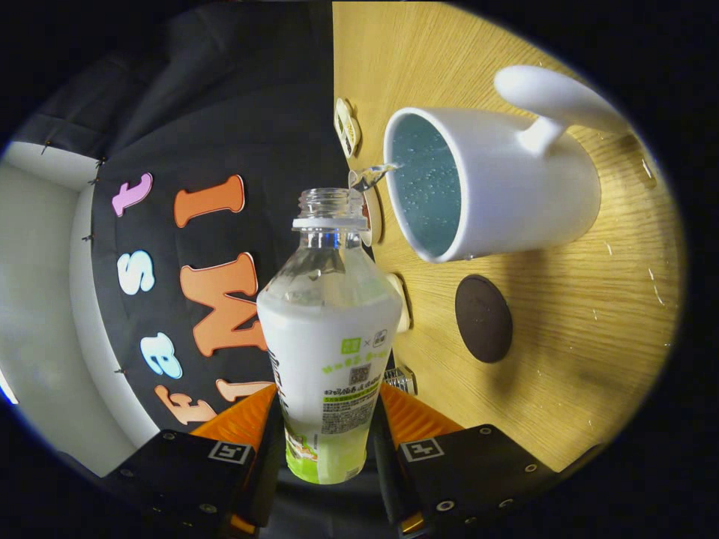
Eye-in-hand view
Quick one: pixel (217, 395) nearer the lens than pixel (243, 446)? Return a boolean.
false
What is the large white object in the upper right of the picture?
a mug
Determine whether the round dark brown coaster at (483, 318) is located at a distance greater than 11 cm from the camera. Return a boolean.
true
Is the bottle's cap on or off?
off
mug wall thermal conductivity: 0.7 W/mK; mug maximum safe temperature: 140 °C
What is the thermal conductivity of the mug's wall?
0.7 W/mK
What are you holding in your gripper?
a plastic bottle
